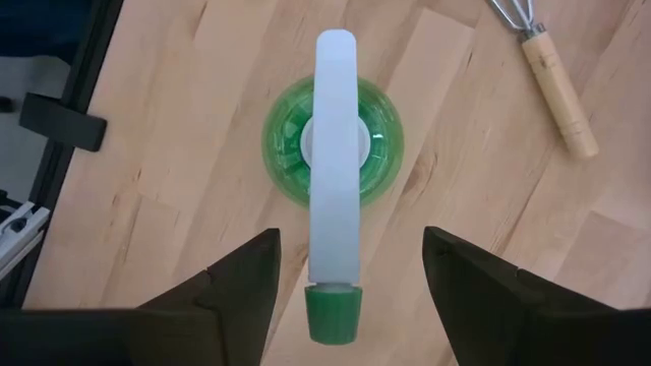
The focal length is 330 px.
**I'd like the real length of the wooden handle, please. (Unit: millimeters)**
About 93 mm

**How much distance separates the camera from the wooden handle, in millimeters?**
About 224 mm

